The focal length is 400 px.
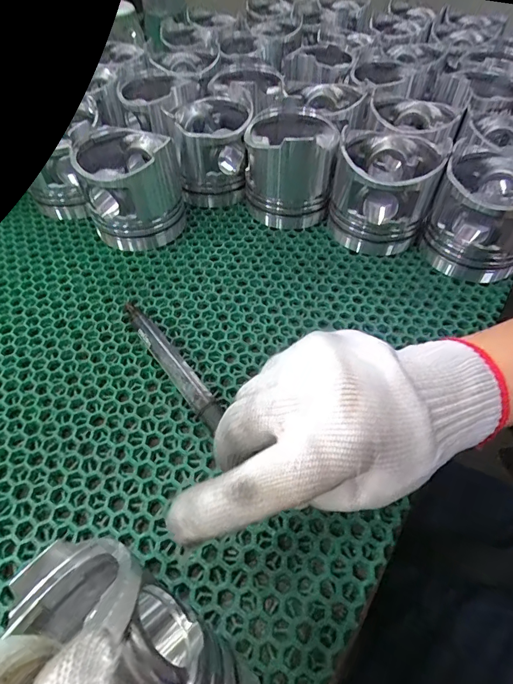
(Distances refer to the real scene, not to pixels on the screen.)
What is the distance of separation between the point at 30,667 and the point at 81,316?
272mm

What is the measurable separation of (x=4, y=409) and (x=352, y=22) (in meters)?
0.719

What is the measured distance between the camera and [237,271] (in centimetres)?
36.7

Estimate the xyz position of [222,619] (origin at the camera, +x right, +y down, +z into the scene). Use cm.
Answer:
(-1.8, 14.4, 20.8)

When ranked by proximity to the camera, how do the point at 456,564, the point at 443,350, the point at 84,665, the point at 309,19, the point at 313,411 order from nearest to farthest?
the point at 84,665 → the point at 313,411 → the point at 443,350 → the point at 456,564 → the point at 309,19

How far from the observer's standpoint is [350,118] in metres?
0.407

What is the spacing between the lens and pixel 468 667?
0.279m

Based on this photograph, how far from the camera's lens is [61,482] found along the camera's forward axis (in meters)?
0.250

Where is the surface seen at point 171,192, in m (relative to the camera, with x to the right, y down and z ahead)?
(-0.080, -0.141, 0.377)

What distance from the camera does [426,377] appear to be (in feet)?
0.627

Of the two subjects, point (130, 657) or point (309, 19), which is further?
point (309, 19)

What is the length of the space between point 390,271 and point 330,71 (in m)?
0.277

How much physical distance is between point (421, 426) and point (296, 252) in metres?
0.246

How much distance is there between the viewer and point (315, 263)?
0.373 meters

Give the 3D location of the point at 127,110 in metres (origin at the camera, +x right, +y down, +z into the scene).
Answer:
(-0.138, -0.249, 0.430)

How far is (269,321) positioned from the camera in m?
0.330

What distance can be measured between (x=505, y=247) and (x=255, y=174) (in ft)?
0.734

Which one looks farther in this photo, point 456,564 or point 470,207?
point 456,564

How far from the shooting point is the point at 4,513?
0.783 feet

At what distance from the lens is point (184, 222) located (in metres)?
0.417

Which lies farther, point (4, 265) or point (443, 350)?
point (4, 265)

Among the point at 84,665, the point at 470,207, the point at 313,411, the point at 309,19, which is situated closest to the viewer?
the point at 84,665

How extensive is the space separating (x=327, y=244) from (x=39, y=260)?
274 mm
